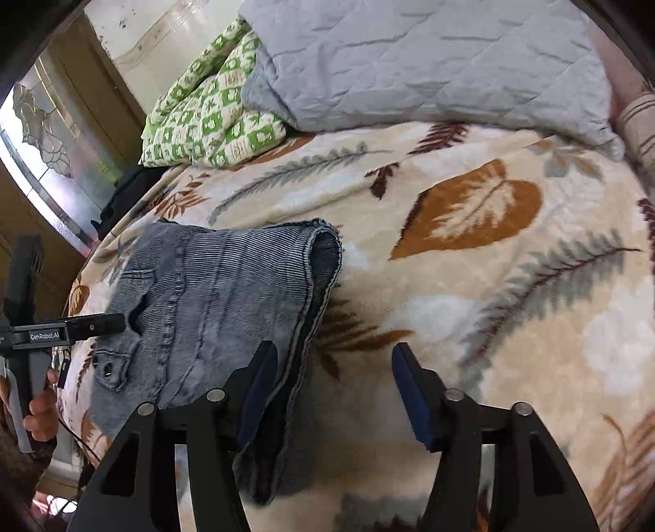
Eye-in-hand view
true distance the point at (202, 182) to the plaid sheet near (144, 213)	not in frame
pants in frame	yes
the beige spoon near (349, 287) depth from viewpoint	can't see any beige spoon
viewer distance to the point at (275, 210)	269 millimetres
depth reading for the point at (401, 106)	279 millimetres
